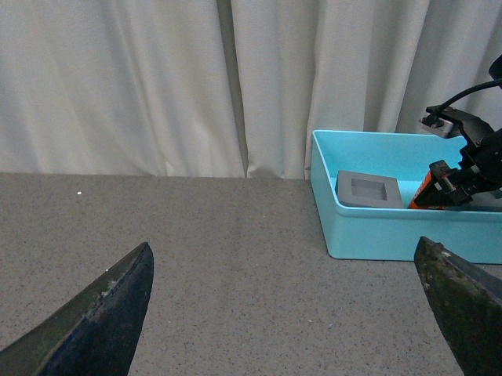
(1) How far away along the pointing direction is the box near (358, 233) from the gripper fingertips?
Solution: 0.259 m
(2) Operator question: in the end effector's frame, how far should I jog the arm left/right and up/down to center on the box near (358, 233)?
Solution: 0.135 m right and 0.191 m down
